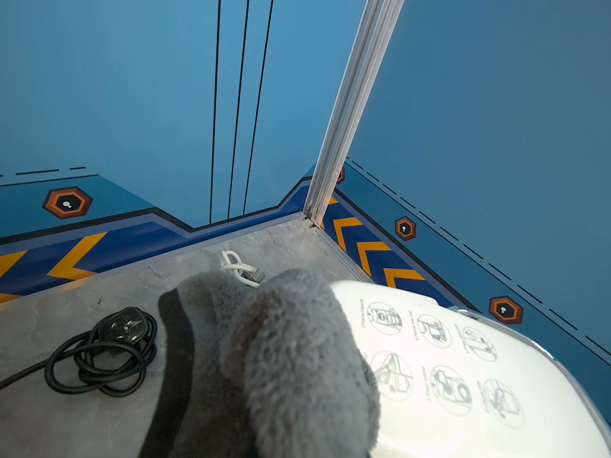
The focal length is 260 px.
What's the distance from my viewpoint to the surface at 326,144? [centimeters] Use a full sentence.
The range from the camera to the surface at 326,144 is 57.3 centimeters.
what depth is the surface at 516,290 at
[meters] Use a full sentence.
From the lens, the surface at 516,290 is about 0.396 meters away.
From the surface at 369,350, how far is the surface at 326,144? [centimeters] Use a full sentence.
The actual distance between the surface at 369,350 and the surface at 326,144 is close to 49.4 centimeters.
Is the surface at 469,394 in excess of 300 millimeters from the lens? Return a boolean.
false
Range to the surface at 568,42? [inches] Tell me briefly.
The depth of the surface at 568,42 is 11.7 inches.
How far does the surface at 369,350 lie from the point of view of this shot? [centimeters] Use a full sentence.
Relative to the camera, the surface at 369,350 sits at a depth of 14.2 centimeters.
